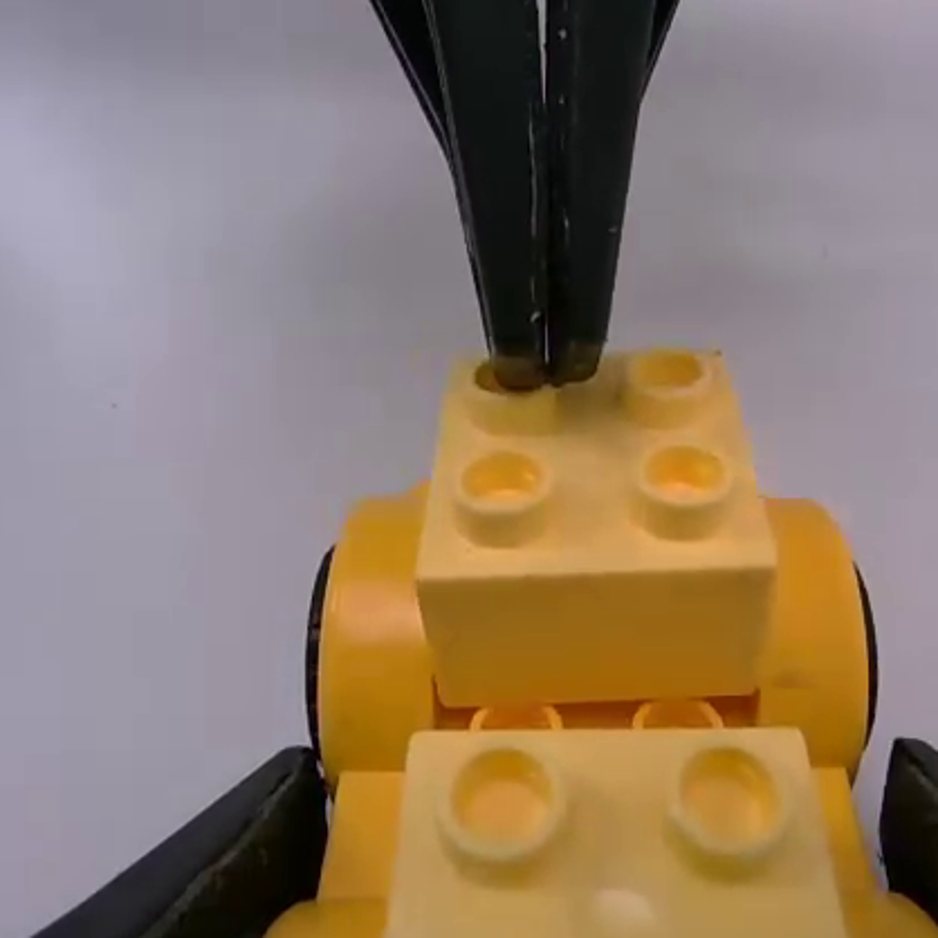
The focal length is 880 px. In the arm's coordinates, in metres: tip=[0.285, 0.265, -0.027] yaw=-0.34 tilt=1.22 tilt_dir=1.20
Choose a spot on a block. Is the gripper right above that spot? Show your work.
Block: at (595, 609)
Going straight down, the gripper lands at: (608, 795)
Gap right in the image ≈ -0.003 m
Gap up in the image ≈ 0.005 m
Image right, in the arm's axes = (cos(yaw), sin(yaw)) = (cos(-0.34), sin(-0.34)) = (0.943, -0.333)
Image up, in the arm's axes = (-sin(yaw), cos(yaw)) = (0.333, 0.943)
Move = gap right × image right + gap up × image up = -0.003 × (0.943, -0.333) + 0.005 × (0.333, 0.943) = (-0.001, 0.006) m
Goal = tip + move = (0.285, 0.265) + (-0.001, 0.006) = (0.284, 0.271) m
Distance to move = √((-0.001)² + 0.006²) = 0.006 m
Lined up (within 0.02 m)? 0.006 < 0.02, so yes
